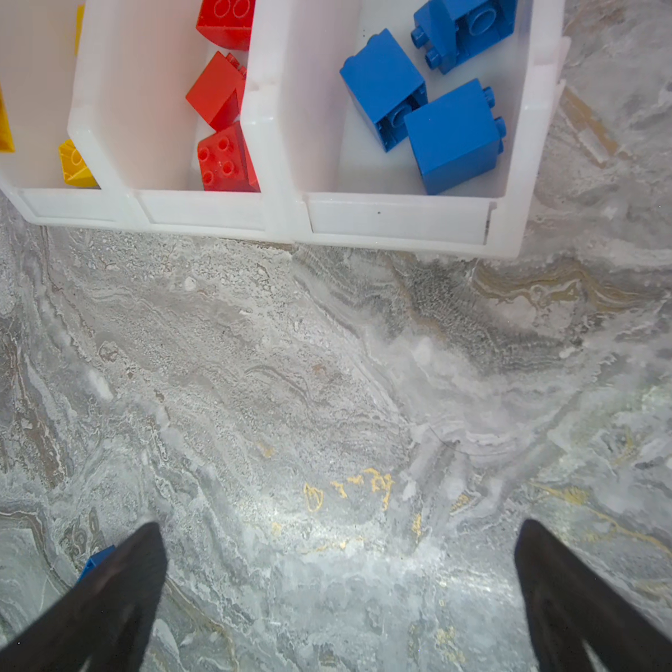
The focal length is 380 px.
Is the red lego located at (216, 96) on the gripper's right or left side? left
Shift needed to aim at the blue brick located at (384, 80), excluding any forward motion, in mm? 28 millimeters right / 107 millimeters up
How far ahead of the fingertips, in the direction they point, is the blue brick located at (384, 80), in mm? roughly 171 millimeters
How big a vertical shift, in the gripper's own frame, aims the gripper at the red lego located at (216, 96), in mm? 104 millimeters up
What's the distance from my viewpoint to the red lego located at (216, 96), in mm? roughly 260 millimeters
